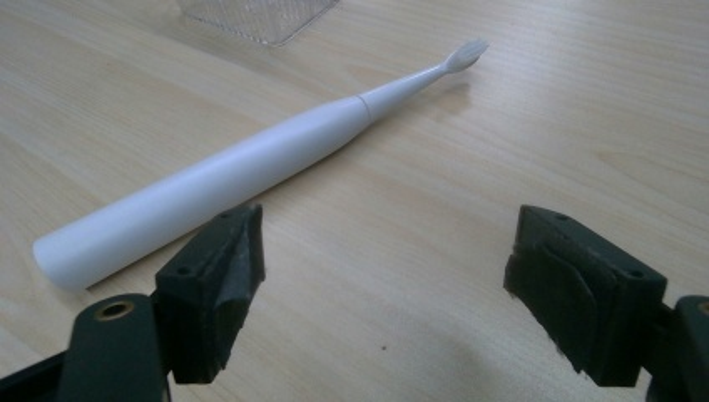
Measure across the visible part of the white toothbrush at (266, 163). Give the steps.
True size ≈ 2.4 cm
Edge pixels: (254, 136), (276, 183)
Size in pixels = √((276 - 254)² + (183 - 136)²) = 52 px
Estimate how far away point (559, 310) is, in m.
0.079
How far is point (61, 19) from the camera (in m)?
0.281
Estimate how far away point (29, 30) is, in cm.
27.3
